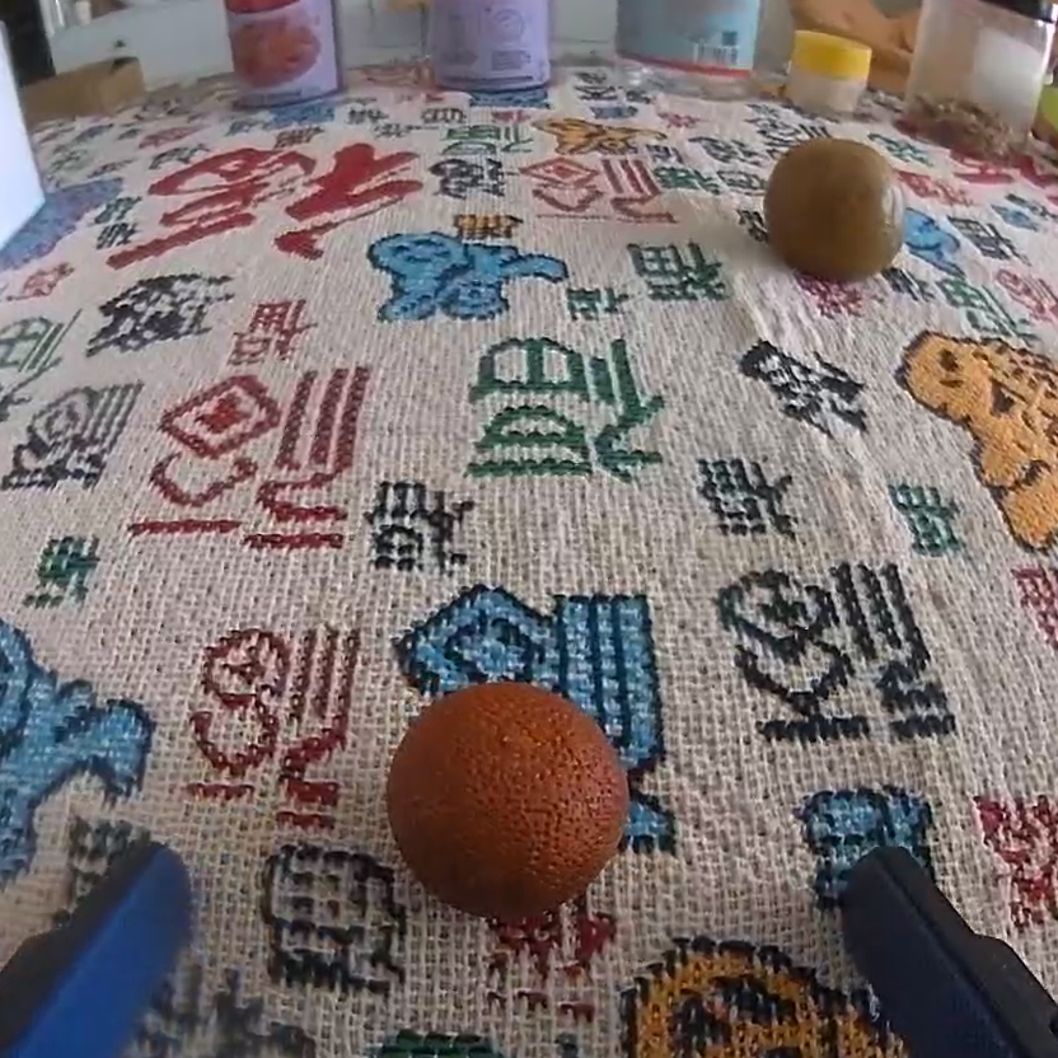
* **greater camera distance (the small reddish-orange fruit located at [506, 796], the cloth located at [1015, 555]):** cloth
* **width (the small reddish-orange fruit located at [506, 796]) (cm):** 3.0
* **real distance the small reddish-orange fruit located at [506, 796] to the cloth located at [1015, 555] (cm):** 13.3
